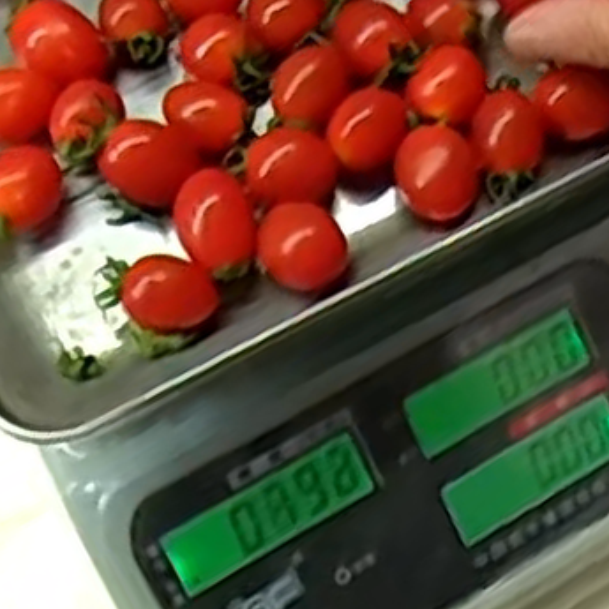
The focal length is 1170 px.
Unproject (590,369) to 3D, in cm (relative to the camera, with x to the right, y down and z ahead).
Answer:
(9.6, 2.2, 39.0)

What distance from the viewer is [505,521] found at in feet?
1.286

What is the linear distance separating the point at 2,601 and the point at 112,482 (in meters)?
0.118

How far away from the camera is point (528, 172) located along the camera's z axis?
339mm

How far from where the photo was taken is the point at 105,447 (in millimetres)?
362

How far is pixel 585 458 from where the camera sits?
0.395m

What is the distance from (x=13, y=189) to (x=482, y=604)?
0.661 ft

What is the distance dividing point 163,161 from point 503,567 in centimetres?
17.6

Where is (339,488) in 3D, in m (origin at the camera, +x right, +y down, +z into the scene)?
(0.012, 0.057, 0.377)

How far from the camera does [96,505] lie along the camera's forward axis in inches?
14.24

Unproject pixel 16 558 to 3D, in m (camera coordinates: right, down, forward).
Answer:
(-0.106, 0.093, 0.457)

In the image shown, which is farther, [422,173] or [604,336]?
[604,336]

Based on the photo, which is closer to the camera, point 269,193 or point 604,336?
point 269,193

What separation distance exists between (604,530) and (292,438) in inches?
4.56

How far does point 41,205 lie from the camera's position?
352mm

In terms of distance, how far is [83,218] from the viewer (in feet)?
1.187

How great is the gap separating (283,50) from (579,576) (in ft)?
0.671

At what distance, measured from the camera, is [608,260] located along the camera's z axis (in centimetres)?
38.4

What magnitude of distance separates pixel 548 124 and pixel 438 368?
87 mm

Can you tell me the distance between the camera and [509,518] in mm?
392
